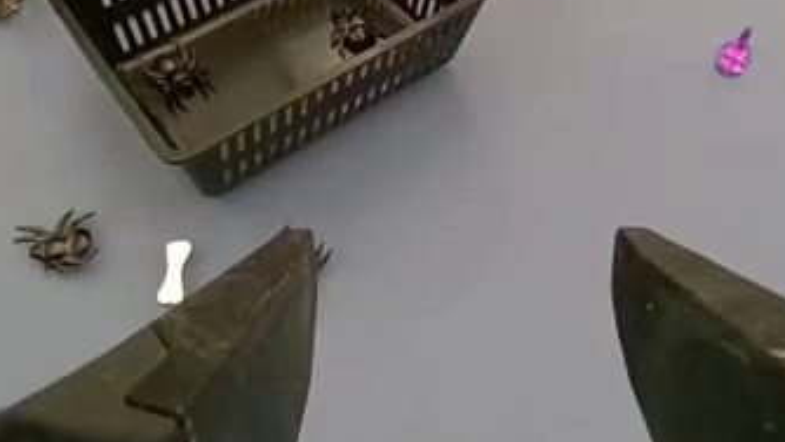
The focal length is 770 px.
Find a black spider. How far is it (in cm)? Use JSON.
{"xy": [55, 236], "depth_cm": 29.1}
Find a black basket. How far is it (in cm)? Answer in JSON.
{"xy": [266, 5], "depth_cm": 36.8}
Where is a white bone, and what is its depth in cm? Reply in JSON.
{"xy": [177, 271], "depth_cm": 28.5}
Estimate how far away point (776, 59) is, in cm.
36.4
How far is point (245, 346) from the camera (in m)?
0.07
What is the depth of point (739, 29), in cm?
37.6
